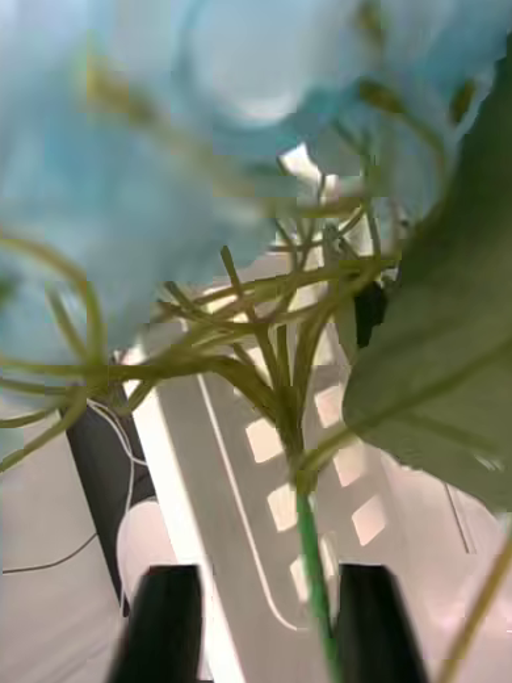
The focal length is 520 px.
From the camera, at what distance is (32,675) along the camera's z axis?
168.2 cm

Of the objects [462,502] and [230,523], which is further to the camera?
[462,502]

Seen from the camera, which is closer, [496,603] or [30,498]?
[496,603]

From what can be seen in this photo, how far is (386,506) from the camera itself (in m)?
0.234

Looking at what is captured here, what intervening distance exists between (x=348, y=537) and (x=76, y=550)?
197.9 centimetres

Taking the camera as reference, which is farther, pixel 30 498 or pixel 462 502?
pixel 30 498

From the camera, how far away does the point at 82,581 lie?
6.331ft

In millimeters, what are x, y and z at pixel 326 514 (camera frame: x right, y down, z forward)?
(29, 70, 210)

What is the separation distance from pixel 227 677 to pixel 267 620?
20 millimetres

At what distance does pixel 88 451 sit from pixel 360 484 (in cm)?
197.5

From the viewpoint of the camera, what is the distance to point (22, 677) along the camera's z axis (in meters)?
1.660

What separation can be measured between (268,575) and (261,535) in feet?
0.045

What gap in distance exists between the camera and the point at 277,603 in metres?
0.181

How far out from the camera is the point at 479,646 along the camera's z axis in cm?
22.5

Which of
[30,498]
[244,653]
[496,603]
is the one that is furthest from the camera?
[30,498]

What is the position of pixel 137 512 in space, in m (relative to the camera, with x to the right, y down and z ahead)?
(-0.435, 0.629, 1.926)

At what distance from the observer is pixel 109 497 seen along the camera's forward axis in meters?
2.015

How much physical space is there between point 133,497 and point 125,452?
0.561ft

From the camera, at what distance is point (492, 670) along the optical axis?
226mm

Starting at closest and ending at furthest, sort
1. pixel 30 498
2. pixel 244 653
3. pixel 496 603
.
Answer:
pixel 244 653, pixel 496 603, pixel 30 498

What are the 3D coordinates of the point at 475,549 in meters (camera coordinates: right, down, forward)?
(0.093, 0.089, 0.218)

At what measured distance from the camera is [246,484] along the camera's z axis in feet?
0.608

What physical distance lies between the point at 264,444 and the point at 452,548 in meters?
0.101
